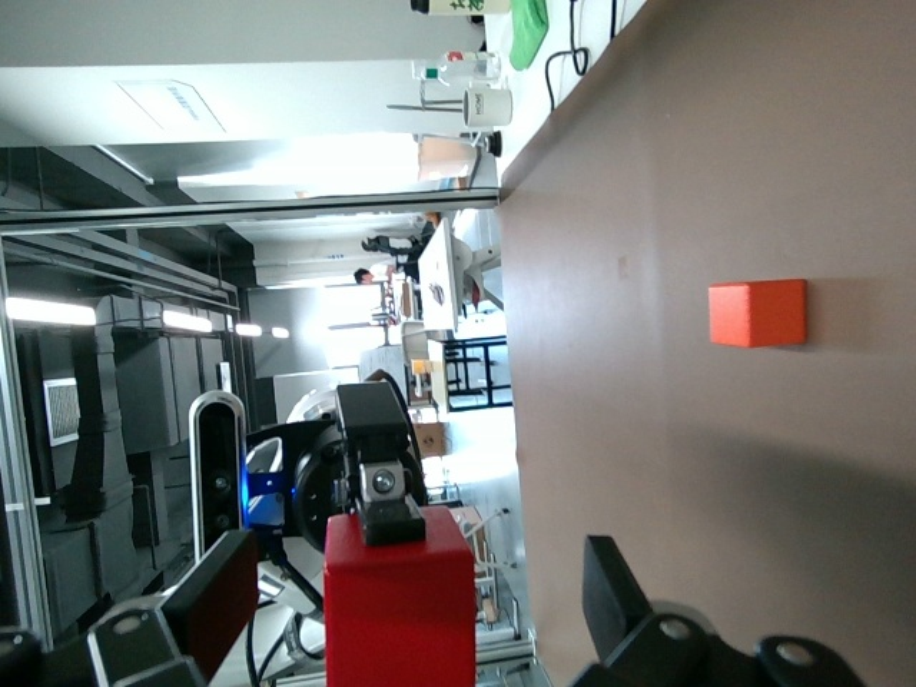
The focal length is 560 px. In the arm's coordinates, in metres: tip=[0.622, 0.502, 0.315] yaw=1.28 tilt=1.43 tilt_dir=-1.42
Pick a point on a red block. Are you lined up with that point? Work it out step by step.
Red block: pixel (398, 601)
Spot straight below the gripper: right of the picture
Gap right in the picture ~ -0.003 m
Gap up in the picture ~ -0.028 m
Picture right, in the arm's axes = (cos(yaw), sin(yaw)) = (cos(1.28), sin(1.28)) = (0.287, 0.958)
Picture up, in the arm's axes = (-sin(yaw), cos(yaw)) = (-0.958, 0.287)
Move = gap right * picture right + gap up * picture up = -0.003 * (0.287, 0.958) + (-0.028) * (-0.958, 0.287) = (0.026, -0.011) m
Goal = tip + move = (0.622, 0.502) + (0.026, -0.011) = (0.648, 0.491) m
Distance to move = sqrt(0.026**2 + (-0.011)**2) = 0.028 m
Lined up (within 0.02 m)? 0.028 >= 0.02, so no
